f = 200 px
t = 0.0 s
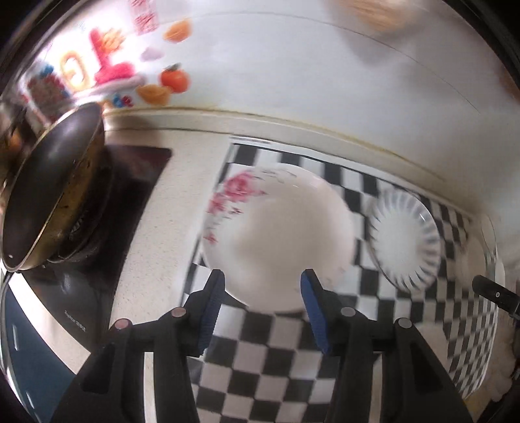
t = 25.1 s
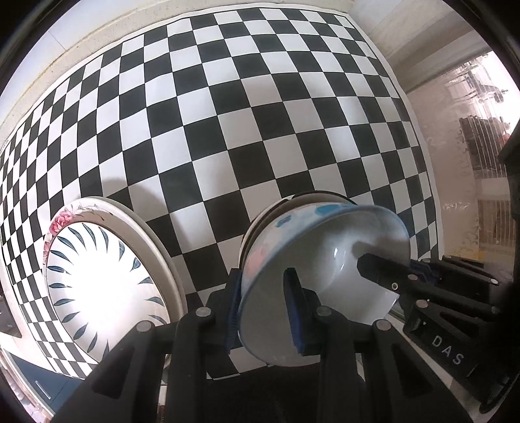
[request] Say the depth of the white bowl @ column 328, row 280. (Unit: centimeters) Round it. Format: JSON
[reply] {"estimate_cm": 16}
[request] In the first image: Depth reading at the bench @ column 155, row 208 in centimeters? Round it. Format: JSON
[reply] {"estimate_cm": 34}
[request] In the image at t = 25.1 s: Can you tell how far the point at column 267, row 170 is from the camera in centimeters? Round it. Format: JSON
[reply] {"estimate_cm": 20}
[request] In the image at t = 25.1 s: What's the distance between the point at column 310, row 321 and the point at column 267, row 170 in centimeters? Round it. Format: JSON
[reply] {"estimate_cm": 16}
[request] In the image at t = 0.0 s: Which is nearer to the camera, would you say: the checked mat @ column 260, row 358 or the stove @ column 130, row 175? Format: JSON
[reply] {"estimate": "checked mat"}
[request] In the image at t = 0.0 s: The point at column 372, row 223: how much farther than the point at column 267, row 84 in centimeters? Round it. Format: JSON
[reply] {"estimate_cm": 7}
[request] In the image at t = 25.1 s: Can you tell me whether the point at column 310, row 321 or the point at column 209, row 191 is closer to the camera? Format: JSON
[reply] {"estimate": "point at column 310, row 321"}
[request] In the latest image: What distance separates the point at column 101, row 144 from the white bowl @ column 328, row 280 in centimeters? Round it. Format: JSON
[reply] {"estimate_cm": 29}
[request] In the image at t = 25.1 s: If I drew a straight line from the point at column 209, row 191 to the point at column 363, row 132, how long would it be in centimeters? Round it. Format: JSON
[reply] {"estimate_cm": 21}
